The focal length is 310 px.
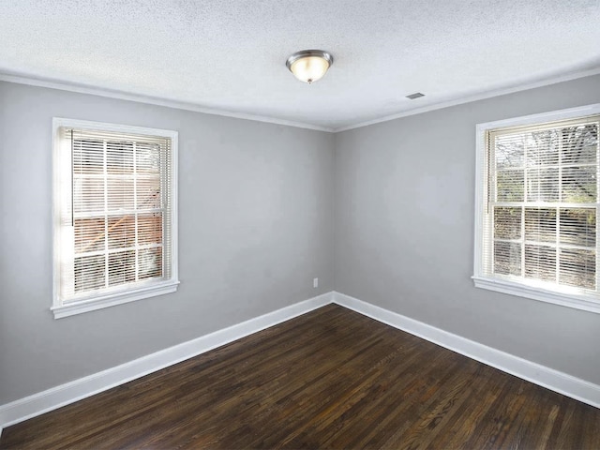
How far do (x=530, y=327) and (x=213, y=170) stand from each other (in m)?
3.37

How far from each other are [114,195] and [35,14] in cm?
147

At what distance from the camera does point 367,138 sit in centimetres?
403

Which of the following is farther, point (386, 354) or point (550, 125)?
point (386, 354)

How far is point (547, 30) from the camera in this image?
1739 mm

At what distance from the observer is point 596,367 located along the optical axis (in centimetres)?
240

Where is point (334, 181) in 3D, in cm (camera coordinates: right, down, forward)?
(50, -64, 452)

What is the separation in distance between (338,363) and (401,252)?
1500mm

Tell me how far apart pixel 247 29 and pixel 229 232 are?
2.18 metres

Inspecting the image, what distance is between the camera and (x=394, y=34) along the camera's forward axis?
1.76 meters

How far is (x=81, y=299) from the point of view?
2.57 meters

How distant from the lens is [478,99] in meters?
2.95

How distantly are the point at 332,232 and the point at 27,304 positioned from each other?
343cm

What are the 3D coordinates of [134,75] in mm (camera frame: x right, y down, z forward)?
(-1240, -1121, 2312)

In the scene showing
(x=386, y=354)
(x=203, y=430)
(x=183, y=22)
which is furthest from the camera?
(x=386, y=354)

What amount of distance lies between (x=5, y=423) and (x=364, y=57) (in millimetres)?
3648

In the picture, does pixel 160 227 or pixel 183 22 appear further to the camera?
pixel 160 227

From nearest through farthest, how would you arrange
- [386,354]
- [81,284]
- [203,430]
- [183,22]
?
[183,22] < [203,430] < [81,284] < [386,354]

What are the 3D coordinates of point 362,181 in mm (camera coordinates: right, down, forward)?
(835, -584, 4133)

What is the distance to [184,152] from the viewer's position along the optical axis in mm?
3080

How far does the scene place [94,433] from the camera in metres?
2.18

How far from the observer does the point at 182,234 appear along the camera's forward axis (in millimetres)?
3121
